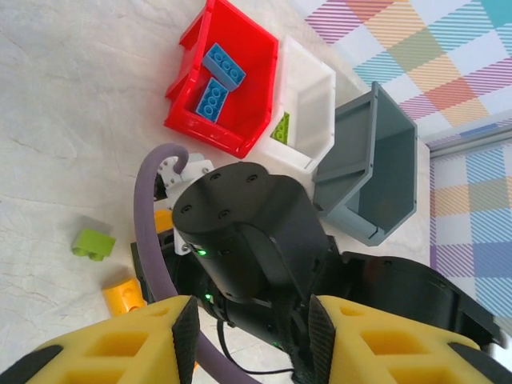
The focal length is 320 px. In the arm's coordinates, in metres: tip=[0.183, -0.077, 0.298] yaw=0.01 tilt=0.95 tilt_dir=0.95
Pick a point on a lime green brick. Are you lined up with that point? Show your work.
Lime green brick: pixel (93, 244)
Spot straight below the gripper: (67, 289)
Gap right in the image ≈ 0.011 m
Gap up in the image ≈ 0.042 m
Image right, in the arm's axes = (cos(yaw), sin(yaw)) = (cos(0.01), sin(0.01)) = (1.000, 0.010)
Image up, in the arm's axes = (-sin(yaw), cos(yaw)) = (-0.010, 1.000)
Move = gap right × image right + gap up × image up = 0.011 × (1.000, 0.010) + 0.042 × (-0.010, 1.000) = (0.011, 0.042) m
Goal = tip + move = (0.183, -0.077) + (0.011, 0.042) = (0.194, -0.035) m
Length of the move = √(0.011² + 0.042²) = 0.043 m
Lined up (within 0.02 m)? 0.043 ≥ 0.02, so no
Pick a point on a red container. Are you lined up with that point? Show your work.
Red container: pixel (244, 119)
Spot straight below the gripper: (67, 289)
Gap right in the image ≈ 0.191 m
Gap up in the image ≈ 0.231 m
Image right, in the arm's axes = (cos(yaw), sin(yaw)) = (cos(0.01), sin(0.01)) = (1.000, 0.010)
Image up, in the arm's axes = (-sin(yaw), cos(yaw)) = (-0.010, 1.000)
Move = gap right × image right + gap up × image up = 0.191 × (1.000, 0.010) + 0.231 × (-0.010, 1.000) = (0.189, 0.233) m
Goal = tip + move = (0.183, -0.077) + (0.189, 0.233) = (0.372, 0.156) m
Length of the move = √(0.189² + 0.233²) = 0.300 m
Lined up (within 0.02 m)? 0.300 ≥ 0.02, so no
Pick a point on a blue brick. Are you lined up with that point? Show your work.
Blue brick: pixel (222, 67)
Spot straight below the gripper: (67, 289)
Gap right in the image ≈ 0.154 m
Gap up in the image ≈ 0.302 m
Image right, in the arm's axes = (cos(yaw), sin(yaw)) = (cos(0.01), sin(0.01)) = (1.000, 0.010)
Image up, in the arm's axes = (-sin(yaw), cos(yaw)) = (-0.010, 1.000)
Move = gap right × image right + gap up × image up = 0.154 × (1.000, 0.010) + 0.302 × (-0.010, 1.000) = (0.151, 0.304) m
Goal = tip + move = (0.183, -0.077) + (0.151, 0.304) = (0.334, 0.227) m
Length of the move = √(0.151² + 0.304²) = 0.339 m
Lined up (within 0.02 m)? 0.339 ≥ 0.02, so no
